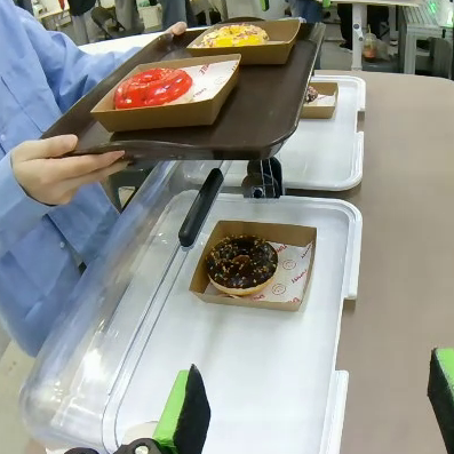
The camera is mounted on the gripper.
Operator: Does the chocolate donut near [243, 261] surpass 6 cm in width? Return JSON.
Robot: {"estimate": true}
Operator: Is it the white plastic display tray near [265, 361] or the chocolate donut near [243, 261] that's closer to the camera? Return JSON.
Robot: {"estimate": "white plastic display tray"}
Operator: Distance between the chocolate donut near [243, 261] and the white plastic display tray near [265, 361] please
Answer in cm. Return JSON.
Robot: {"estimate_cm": 14.6}
